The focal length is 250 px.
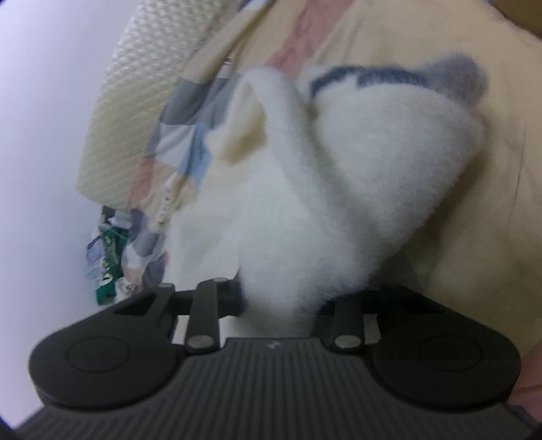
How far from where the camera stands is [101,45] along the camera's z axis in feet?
2.601

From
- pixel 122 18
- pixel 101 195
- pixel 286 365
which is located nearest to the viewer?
pixel 286 365

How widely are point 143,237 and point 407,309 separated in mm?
966

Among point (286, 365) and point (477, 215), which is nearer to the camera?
point (286, 365)

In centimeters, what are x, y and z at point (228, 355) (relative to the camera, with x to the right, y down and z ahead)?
(-1.1, 3.4, 5.1)

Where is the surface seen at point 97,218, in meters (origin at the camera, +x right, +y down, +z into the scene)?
(-1.133, 0.057, 1.314)

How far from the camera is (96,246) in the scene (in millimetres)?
1251

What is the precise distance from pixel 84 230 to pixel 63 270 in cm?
31.3

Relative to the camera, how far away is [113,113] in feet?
3.144

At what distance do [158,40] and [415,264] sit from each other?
1.210 m

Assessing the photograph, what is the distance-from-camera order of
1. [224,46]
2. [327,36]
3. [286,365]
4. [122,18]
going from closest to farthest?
[286,365]
[327,36]
[224,46]
[122,18]

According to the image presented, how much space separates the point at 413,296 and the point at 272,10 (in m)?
0.668

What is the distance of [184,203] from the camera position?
0.696 m

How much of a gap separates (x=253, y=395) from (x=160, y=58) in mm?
1221

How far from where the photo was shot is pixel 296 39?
408mm

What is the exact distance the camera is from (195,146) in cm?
68.2

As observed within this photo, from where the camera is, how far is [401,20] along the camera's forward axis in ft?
0.599

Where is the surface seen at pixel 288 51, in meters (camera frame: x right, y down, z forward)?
(0.025, -0.303, 0.415)

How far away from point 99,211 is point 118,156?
18.25 inches

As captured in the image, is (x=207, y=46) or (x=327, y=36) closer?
(x=327, y=36)

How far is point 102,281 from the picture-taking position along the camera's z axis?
112.8 centimetres

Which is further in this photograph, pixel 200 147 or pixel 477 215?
pixel 200 147

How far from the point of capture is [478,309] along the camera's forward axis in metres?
0.092
